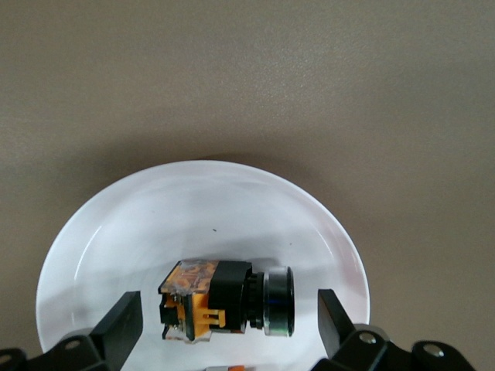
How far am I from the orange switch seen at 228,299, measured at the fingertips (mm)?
About 19 millimetres

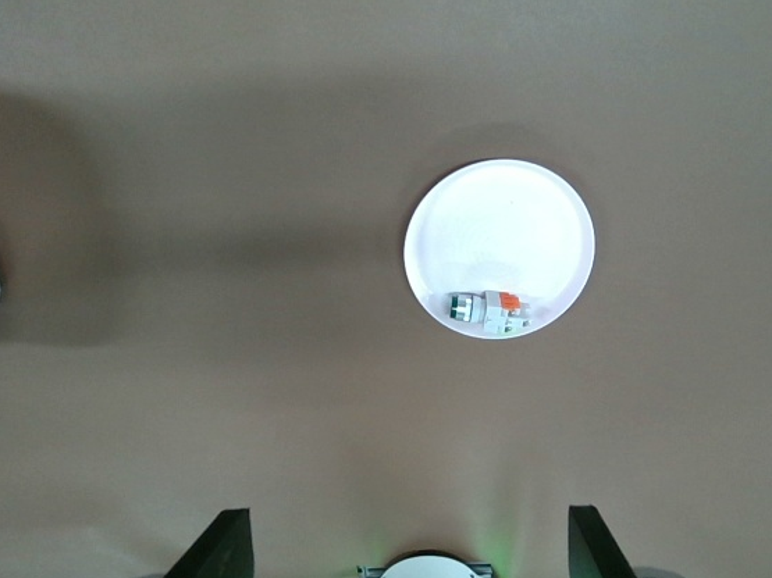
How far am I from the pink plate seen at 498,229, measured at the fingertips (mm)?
About 398 millimetres

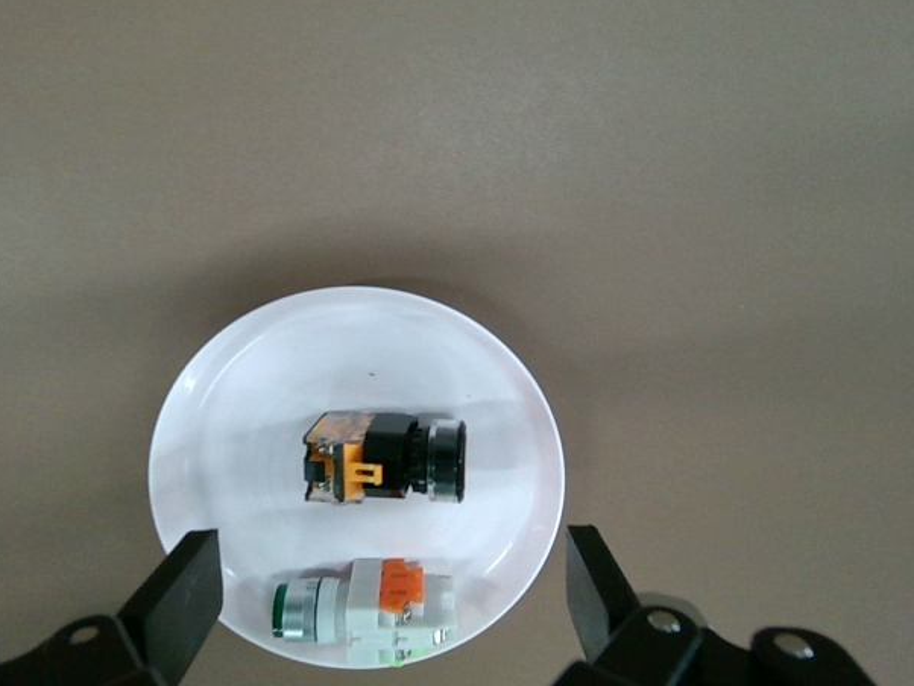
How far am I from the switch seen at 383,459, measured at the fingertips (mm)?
About 76 millimetres

